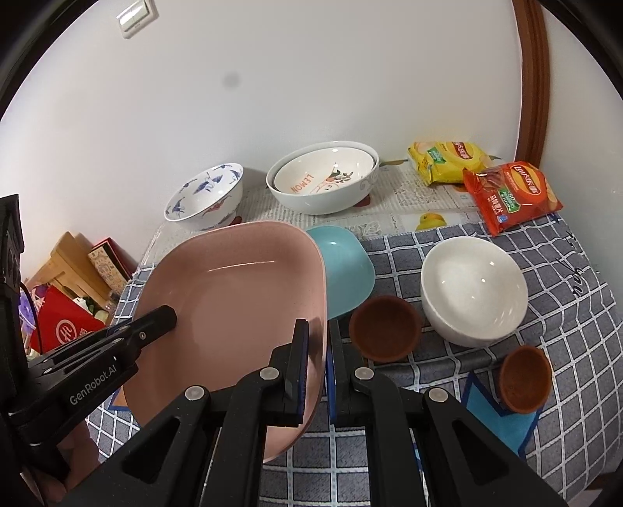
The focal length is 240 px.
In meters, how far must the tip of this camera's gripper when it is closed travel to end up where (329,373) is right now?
0.05

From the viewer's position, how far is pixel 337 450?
180 mm

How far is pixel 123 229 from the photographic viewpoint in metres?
0.58

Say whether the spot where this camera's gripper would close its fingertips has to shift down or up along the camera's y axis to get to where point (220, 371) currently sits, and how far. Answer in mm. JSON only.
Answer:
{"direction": "down", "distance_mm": 32}

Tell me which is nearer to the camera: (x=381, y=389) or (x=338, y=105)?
(x=381, y=389)

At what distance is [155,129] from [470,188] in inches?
25.31

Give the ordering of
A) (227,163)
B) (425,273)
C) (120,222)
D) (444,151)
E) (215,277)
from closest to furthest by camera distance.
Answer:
(215,277) < (425,273) < (444,151) < (227,163) < (120,222)

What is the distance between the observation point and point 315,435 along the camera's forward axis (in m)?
0.19

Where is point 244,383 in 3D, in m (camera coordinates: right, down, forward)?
(-0.024, 0.039, 0.071)

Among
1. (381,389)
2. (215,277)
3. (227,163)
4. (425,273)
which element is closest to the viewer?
(381,389)

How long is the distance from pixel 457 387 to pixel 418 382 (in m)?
0.04

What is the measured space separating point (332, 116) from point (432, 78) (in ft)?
0.76

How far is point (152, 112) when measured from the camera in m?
0.35

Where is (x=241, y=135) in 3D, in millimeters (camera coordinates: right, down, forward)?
(-157, -272, 431)

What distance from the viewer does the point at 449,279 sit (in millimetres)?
241

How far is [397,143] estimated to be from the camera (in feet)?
1.48

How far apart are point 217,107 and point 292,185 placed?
234 millimetres

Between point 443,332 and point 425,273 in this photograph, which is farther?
point 425,273

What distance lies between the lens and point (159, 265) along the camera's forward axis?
162mm

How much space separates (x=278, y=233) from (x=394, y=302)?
0.15 m

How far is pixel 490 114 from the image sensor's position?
36.4 cm

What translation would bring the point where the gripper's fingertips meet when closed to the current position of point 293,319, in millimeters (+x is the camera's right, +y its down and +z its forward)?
(-15, -4, 13)

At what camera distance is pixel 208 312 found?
16.4 cm

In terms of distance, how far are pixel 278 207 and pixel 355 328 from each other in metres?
0.30

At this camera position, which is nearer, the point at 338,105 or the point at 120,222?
the point at 338,105

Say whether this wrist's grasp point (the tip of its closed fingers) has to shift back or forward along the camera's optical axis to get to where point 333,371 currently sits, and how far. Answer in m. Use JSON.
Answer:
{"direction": "back", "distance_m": 0.047}

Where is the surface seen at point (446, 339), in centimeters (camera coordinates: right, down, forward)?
(12.7, 7.2, 20.3)
